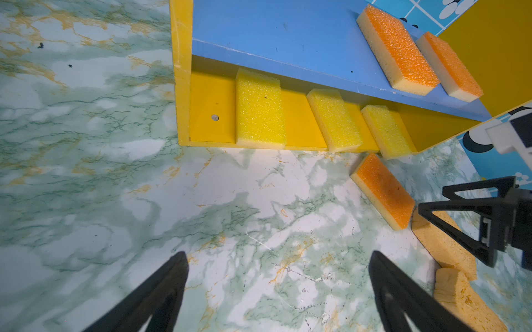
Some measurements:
To center on the yellow sponge located at (x=261, y=133), the arm must translate left.
The left/right displacement of the orange rectangular foam sponge located at (x=460, y=85) relative to the tool tip is 11.0 in to the right.
The distance between the lens and the yellow sponge located at (x=261, y=133) is 10.1 in.
Measured along the approach axis, the fingertips are short of the orange rectangular foam sponge located at (x=460, y=85) by 9.1 in.
